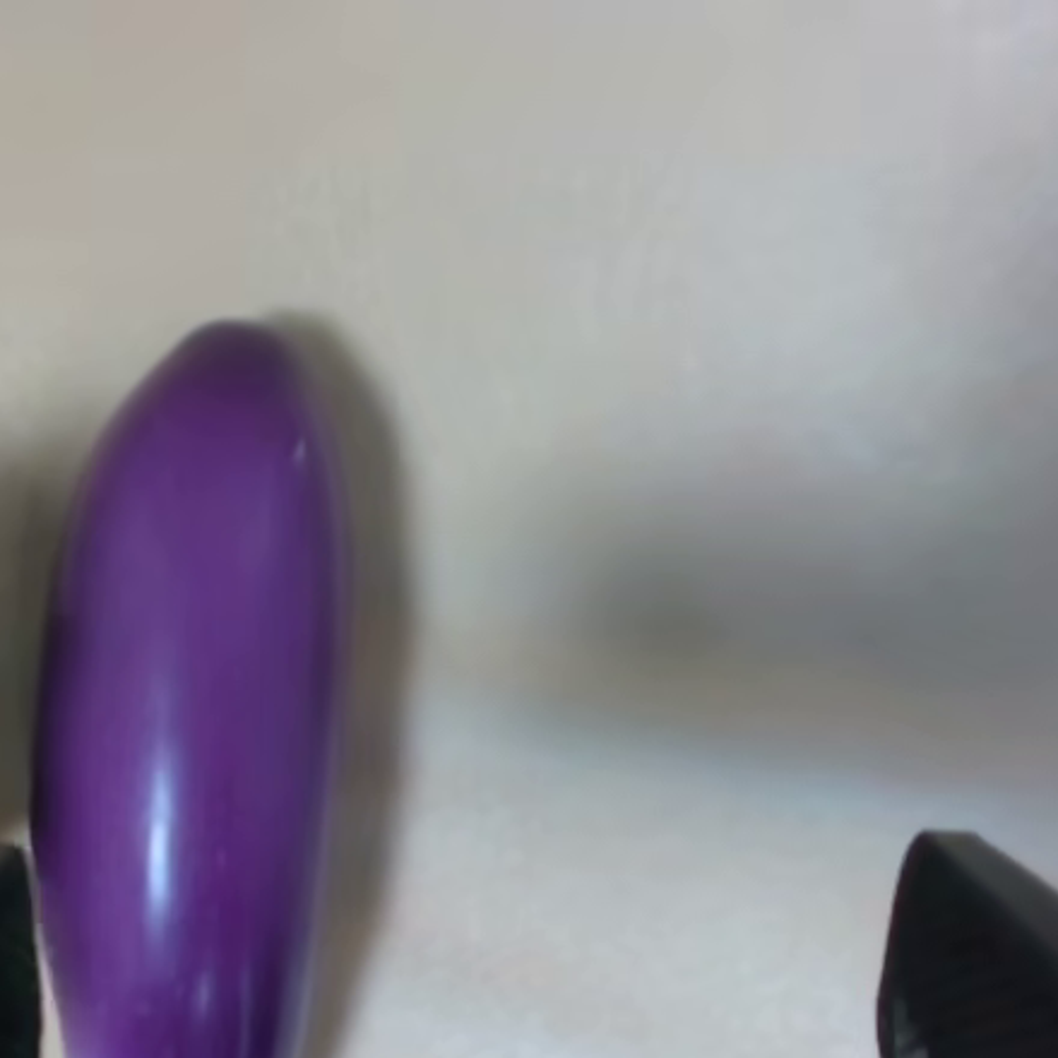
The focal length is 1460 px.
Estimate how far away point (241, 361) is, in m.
0.238
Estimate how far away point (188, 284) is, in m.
0.272
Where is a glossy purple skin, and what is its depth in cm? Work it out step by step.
Location: (198, 599)
Endpoints: (40, 730), (332, 751)
Span in the image = sqrt((332 - 40)**2 + (751 - 730)**2) = 293 px
True span ~ 4.6 cm
Distance from the camera = focal length * true span / span in the image = 1460 * 4.6 / 293 = 22.9 cm
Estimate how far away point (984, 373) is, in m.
0.284
